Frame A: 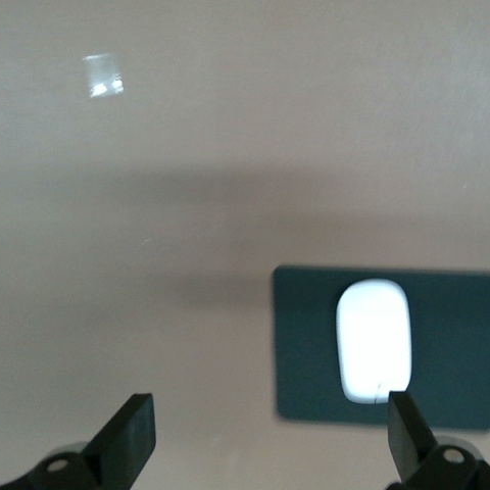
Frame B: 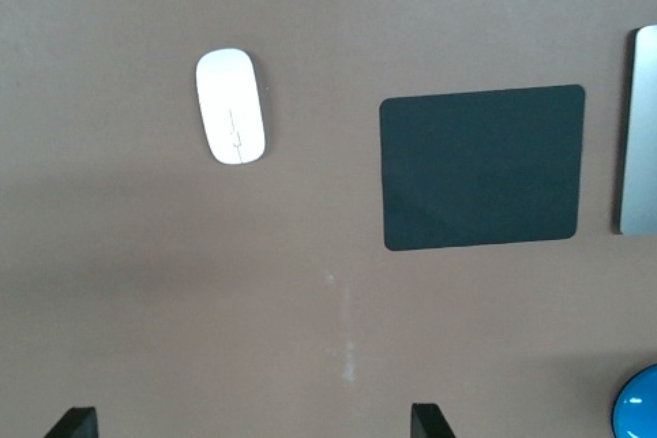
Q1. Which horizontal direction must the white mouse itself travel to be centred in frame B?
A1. Right.

